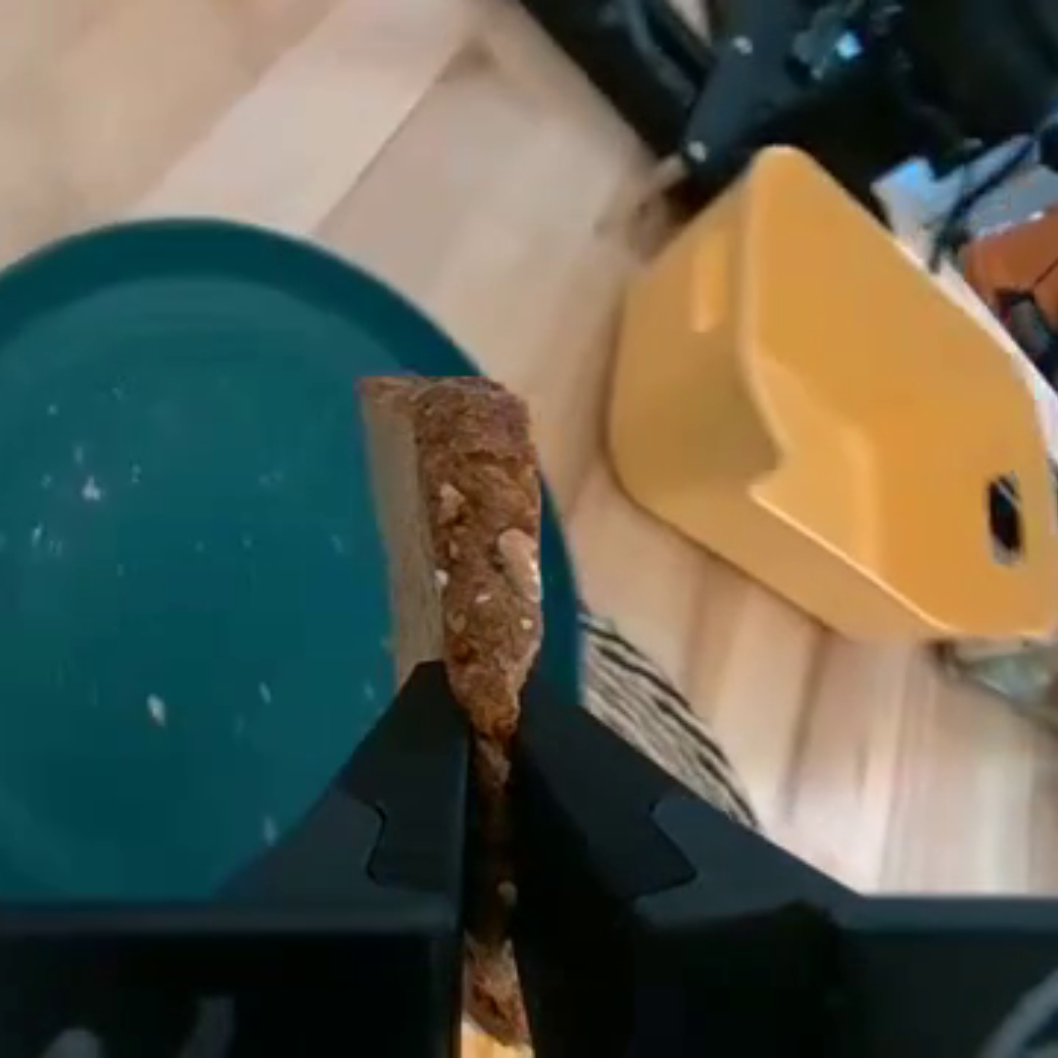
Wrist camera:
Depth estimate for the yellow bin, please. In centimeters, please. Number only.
45.2

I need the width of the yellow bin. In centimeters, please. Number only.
21.3

